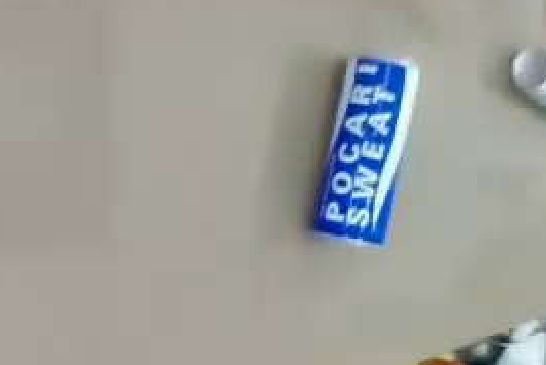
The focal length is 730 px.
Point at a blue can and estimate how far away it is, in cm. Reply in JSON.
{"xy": [365, 149], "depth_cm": 49.9}
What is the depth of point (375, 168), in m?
0.499
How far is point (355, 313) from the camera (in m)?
0.593
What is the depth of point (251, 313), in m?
0.519
